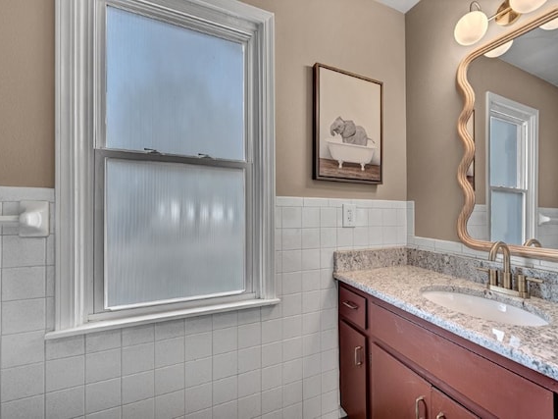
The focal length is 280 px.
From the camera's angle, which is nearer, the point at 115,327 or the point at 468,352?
the point at 468,352

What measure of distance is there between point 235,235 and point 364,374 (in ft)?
3.15

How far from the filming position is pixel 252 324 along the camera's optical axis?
142 centimetres

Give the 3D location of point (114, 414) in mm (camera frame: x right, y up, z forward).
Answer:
(-680, -851, 1186)

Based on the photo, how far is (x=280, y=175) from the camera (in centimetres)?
148

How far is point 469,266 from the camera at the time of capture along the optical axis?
139 centimetres

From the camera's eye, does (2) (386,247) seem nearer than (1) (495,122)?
No

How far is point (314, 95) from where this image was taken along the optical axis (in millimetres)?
1539

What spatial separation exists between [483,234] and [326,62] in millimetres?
1263

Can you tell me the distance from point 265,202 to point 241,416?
1077 millimetres

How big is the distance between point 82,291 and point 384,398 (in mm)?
1378

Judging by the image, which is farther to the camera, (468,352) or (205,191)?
(205,191)

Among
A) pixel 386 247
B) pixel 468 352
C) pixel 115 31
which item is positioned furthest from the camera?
pixel 386 247

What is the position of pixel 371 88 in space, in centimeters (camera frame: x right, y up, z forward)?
(58, 75, 169)

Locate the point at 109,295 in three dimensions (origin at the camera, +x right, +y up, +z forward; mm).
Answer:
(-724, -370, 1228)

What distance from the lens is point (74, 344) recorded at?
3.71ft

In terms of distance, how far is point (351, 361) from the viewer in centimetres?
149

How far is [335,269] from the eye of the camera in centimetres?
158

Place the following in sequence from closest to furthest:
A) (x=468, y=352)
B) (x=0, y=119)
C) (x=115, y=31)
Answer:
(x=468, y=352)
(x=0, y=119)
(x=115, y=31)

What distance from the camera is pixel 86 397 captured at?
1.15 metres

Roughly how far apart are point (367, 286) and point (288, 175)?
69cm

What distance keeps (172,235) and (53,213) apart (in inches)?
17.2

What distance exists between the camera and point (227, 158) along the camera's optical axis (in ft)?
4.73
